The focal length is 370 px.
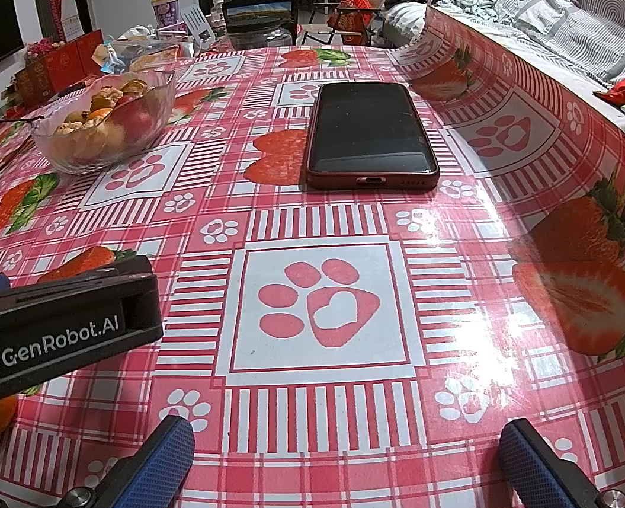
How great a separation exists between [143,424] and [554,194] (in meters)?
0.223

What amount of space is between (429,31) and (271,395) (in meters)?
0.464

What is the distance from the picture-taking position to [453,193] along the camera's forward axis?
19.5cm

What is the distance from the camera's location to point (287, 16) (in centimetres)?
74.7

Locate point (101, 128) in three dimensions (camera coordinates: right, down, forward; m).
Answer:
(-0.149, -0.094, 0.219)

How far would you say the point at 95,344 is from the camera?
0.084 meters

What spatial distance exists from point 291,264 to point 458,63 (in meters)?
0.291

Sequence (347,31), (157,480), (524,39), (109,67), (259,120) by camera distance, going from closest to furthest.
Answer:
1. (157,480)
2. (259,120)
3. (109,67)
4. (524,39)
5. (347,31)

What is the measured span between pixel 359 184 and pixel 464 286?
0.273 ft

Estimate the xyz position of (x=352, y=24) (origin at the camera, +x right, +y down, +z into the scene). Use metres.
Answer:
(0.210, -1.448, 1.955)

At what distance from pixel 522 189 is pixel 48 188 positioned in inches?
13.80

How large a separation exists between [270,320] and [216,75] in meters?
0.363

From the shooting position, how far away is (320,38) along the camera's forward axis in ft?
7.412

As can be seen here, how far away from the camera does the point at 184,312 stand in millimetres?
149

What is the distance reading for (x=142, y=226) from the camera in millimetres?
194

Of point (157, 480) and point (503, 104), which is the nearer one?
point (157, 480)

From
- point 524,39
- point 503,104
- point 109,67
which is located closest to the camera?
point 503,104

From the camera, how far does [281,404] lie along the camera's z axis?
0.385ft

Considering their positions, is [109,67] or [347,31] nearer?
[109,67]

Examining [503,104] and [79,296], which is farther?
[503,104]

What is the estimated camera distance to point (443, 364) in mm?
123

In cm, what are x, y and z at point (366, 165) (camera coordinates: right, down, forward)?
(2.9, -5.1, 20.0)

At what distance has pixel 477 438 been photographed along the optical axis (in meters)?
0.101
